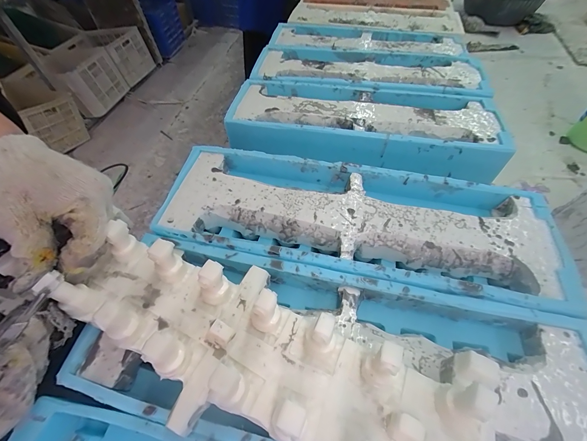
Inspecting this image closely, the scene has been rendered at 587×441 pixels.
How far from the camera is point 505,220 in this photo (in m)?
0.33

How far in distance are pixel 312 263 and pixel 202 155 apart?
23.8cm

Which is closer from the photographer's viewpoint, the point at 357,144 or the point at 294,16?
the point at 357,144

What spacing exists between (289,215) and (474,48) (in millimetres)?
914

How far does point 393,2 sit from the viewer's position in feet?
2.87

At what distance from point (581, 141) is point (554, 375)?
578 mm

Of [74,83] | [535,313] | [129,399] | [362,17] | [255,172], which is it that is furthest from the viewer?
[74,83]

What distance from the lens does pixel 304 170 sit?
400 millimetres

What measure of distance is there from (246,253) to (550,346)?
308 millimetres

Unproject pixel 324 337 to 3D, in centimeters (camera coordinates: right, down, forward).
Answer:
(2.3, 8.5, 19.9)

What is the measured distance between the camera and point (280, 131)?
18.41 inches

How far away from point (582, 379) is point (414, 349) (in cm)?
14.4

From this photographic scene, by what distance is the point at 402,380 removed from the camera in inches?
8.56

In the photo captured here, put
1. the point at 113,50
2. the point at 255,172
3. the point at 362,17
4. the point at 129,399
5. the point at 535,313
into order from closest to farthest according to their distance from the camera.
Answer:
1. the point at 129,399
2. the point at 535,313
3. the point at 255,172
4. the point at 362,17
5. the point at 113,50

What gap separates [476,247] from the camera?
1.015 ft

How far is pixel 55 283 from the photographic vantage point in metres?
0.22

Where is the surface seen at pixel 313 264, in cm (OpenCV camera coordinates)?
(2.2, 4.8, 29.7)

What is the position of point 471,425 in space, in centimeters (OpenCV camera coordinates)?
(12.9, 14.9, 19.9)

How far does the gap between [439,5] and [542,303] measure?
94.6 cm

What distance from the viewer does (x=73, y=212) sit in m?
0.22

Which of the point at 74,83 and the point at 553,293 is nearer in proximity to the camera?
the point at 553,293

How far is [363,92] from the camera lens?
535 mm

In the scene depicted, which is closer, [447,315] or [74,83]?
[447,315]
